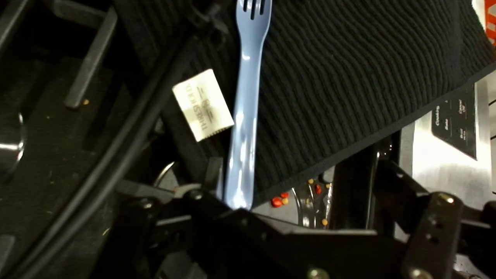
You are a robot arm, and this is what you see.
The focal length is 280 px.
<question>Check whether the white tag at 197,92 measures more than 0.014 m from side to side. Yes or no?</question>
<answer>yes</answer>
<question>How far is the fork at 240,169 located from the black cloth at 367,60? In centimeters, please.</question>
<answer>13.2 cm or so.</answer>
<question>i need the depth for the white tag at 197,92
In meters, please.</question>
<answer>Looks like 0.187 m.</answer>
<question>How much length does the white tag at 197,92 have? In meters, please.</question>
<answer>around 0.041 m</answer>
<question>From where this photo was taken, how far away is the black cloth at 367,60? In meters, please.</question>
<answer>Maybe 0.220 m.</answer>
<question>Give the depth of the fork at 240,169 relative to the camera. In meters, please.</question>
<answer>Approximately 0.178 m.</answer>
